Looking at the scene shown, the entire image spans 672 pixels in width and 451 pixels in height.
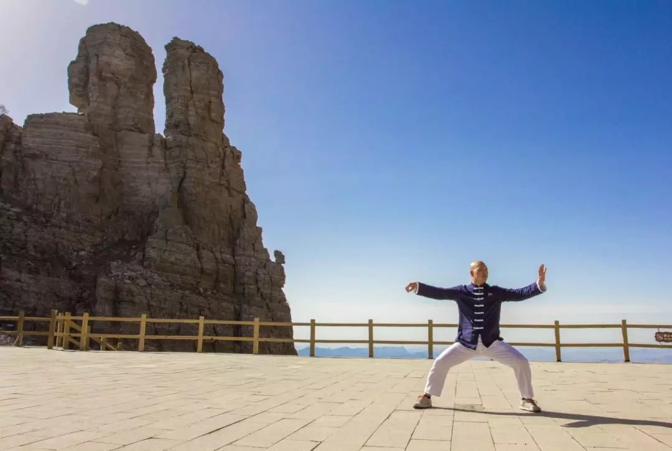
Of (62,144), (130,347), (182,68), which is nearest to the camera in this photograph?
(130,347)

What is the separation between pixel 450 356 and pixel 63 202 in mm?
53160

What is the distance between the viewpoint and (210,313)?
51719 mm

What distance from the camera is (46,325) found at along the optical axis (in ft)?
138

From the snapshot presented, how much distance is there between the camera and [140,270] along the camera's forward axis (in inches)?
1913

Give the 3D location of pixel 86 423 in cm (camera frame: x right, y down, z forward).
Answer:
(-244, 194, 492)

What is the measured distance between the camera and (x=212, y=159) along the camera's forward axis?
195 ft

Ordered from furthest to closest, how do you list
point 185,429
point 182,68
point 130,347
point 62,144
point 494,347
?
point 182,68, point 62,144, point 130,347, point 494,347, point 185,429

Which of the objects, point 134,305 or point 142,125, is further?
point 142,125

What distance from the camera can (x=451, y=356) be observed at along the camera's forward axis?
19.5 ft

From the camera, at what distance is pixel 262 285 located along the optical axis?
5684 cm

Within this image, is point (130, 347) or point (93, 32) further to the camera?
point (93, 32)

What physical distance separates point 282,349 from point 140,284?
17080 mm

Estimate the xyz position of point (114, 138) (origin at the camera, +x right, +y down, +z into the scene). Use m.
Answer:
(-24.69, -9.66, 55.88)

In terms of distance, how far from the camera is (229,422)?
509 cm

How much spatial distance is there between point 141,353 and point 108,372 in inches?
332

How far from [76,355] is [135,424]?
535 inches

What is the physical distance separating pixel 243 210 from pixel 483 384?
54367mm

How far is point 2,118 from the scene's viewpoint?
5259 cm

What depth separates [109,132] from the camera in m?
55.7

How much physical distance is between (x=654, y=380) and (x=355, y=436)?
8.19 meters

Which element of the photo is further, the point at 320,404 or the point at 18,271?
the point at 18,271

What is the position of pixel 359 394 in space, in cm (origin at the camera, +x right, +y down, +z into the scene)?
(34, 246, 731)
